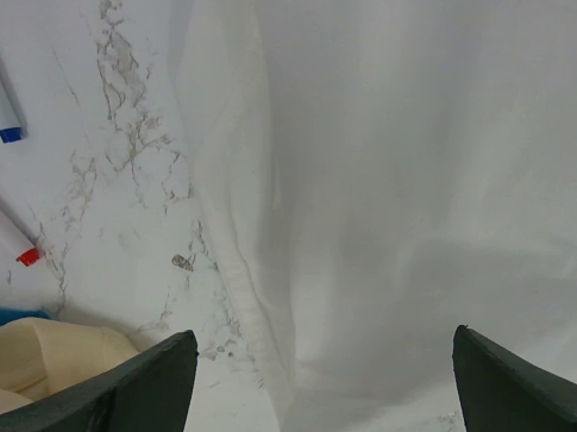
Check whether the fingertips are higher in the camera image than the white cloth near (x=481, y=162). no
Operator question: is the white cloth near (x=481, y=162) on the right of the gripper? yes
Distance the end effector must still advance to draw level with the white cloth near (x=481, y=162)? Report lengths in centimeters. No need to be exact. 8 cm
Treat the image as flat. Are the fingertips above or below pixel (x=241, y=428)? above
